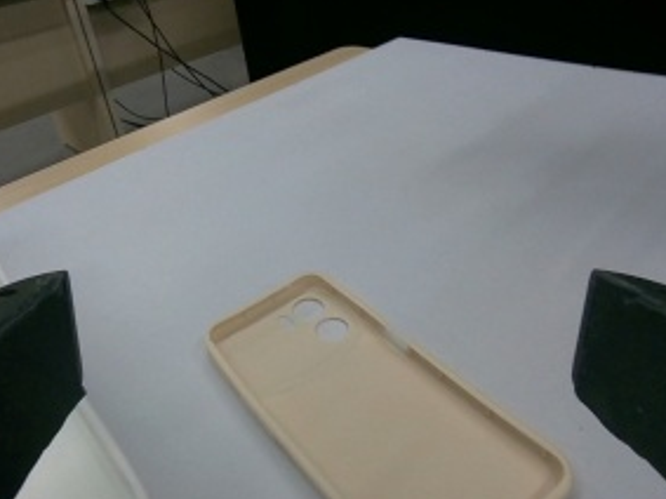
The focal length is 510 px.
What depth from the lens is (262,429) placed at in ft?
0.78

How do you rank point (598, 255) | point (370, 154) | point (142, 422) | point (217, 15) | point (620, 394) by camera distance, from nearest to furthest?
point (620, 394), point (142, 422), point (598, 255), point (370, 154), point (217, 15)

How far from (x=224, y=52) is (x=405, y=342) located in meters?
1.94

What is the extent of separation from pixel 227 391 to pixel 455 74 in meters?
0.46

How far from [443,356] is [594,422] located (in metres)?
0.07

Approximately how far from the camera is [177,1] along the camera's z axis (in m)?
1.71

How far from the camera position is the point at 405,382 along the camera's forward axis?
259 millimetres

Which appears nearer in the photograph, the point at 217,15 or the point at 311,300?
the point at 311,300

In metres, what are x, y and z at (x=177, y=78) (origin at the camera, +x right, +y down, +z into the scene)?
(-0.581, -0.637, 1.858)

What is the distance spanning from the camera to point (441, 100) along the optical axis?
21.10 inches

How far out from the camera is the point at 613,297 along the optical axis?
8.3 centimetres

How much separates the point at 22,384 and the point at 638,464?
0.24 meters

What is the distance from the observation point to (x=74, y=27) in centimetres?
150.6

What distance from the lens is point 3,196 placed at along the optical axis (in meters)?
0.47

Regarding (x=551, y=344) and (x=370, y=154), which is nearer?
(x=551, y=344)

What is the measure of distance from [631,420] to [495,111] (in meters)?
0.46

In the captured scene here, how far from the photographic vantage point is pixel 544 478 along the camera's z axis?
218mm

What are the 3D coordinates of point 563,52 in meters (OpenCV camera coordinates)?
(0.454, -0.390, 1.058)

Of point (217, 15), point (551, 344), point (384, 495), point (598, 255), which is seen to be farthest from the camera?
point (217, 15)

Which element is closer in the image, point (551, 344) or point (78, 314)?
point (551, 344)

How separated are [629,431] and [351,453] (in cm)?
16.3

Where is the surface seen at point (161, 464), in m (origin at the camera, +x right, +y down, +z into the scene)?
(-0.078, 0.097, 0.222)

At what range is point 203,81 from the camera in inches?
76.68
